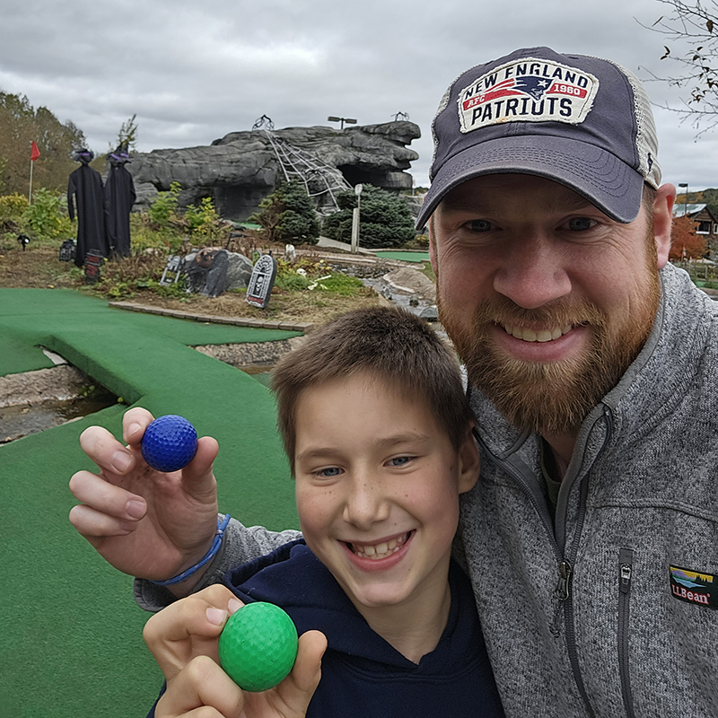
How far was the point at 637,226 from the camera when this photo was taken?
136 cm

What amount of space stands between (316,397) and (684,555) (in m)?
0.88

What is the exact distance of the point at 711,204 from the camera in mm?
44469

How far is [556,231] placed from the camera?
1.34 m

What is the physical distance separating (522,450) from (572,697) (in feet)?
1.83

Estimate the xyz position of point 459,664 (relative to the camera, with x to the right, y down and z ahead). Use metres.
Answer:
(0.25, 0.76, 1.52)

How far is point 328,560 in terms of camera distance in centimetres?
149

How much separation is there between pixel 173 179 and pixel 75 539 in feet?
91.1

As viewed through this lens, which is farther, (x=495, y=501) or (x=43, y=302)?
(x=43, y=302)

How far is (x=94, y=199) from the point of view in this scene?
13.3 m

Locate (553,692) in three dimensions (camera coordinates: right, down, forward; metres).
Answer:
(0.46, 0.78, 1.43)

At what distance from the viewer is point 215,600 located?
127 cm

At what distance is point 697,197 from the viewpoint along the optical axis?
1939 inches

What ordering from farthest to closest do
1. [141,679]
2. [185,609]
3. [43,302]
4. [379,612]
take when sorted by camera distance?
1. [43,302]
2. [141,679]
3. [379,612]
4. [185,609]

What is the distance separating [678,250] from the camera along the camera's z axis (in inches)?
1176

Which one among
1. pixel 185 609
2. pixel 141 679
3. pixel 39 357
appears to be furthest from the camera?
pixel 39 357

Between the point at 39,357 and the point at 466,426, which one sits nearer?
the point at 466,426

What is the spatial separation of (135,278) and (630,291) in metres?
11.7

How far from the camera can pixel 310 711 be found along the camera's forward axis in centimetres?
140

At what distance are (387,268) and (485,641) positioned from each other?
663 inches

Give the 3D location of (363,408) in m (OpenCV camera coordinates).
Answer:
(0.01, 0.12, 1.48)

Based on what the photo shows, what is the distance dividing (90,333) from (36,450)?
338cm

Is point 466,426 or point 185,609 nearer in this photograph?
point 185,609
